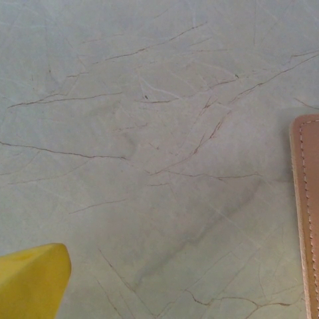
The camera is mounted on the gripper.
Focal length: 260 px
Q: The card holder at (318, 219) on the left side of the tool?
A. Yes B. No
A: B
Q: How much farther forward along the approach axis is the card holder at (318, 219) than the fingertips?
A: 8 millimetres
